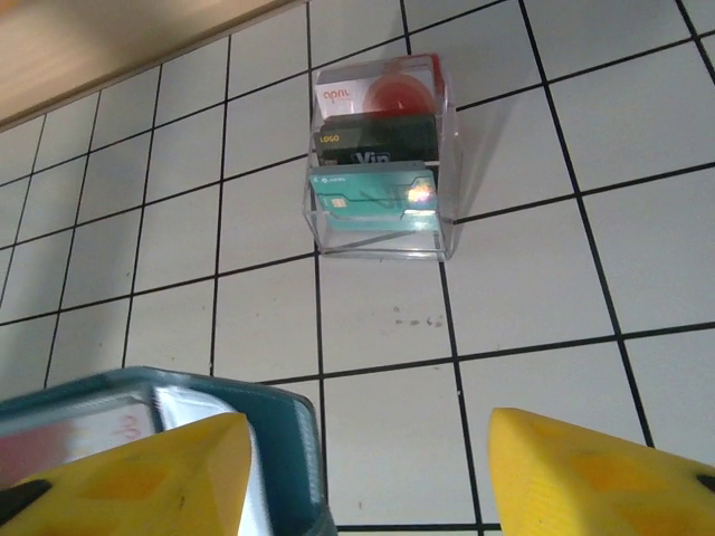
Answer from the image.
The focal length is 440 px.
**What's the camera depth reading for pixel <419, 488> (inches)? Roughly is fine.**
11

**Pick the nearer of pixel <606, 168> and pixel <245, 422>.**
pixel <245, 422>

**Depth check: which is nearer the camera, pixel <598, 401> or pixel <209, 54>?**
pixel <598, 401>

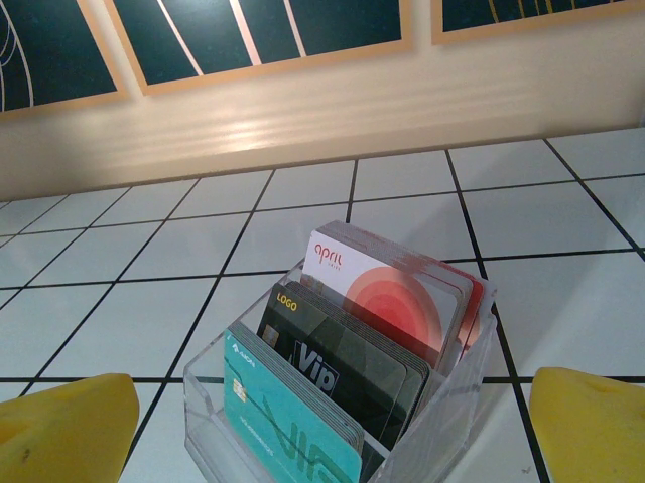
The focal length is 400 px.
**What's the camera depth reading for pixel <247, 373> (inches)? Roughly is fine.**
7

**Pick the nearer of pixel <368, 308> and pixel <129, 173>.**
pixel <368, 308>

**Depth check: which is nearer the camera, pixel <160, 216> or pixel <344, 457>?**
pixel <344, 457>

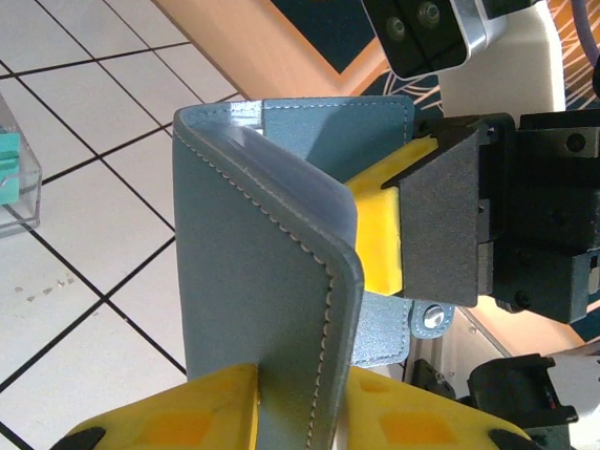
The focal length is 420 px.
**What's the camera depth reading for pixel <553, 269> (inches)? Roughly is fine.**
5

**Pick the nearer of pixel <49, 292> and pixel <571, 100>.**
pixel <49, 292>

**Depth check: which is nearer the camera, pixel <59, 120> or pixel <493, 323>?**
pixel <59, 120>

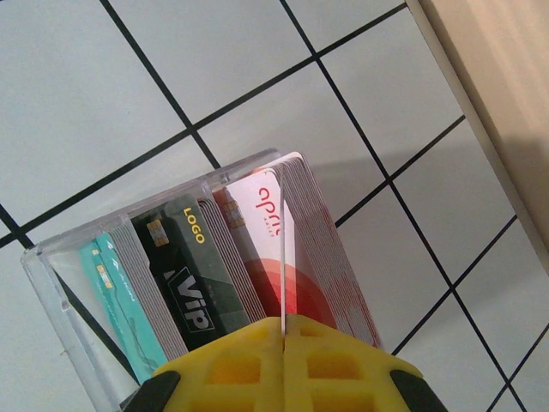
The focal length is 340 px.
**What's the camera depth reading for pixel <32, 76> (inches)? Roughly is fine.**
7

**Pick the nearer of pixel <67, 263> and pixel <361, 124>.**
pixel <67, 263>

**Depth check: which is nearer the camera, pixel <84, 343> or pixel <387, 280>?**
pixel <84, 343>

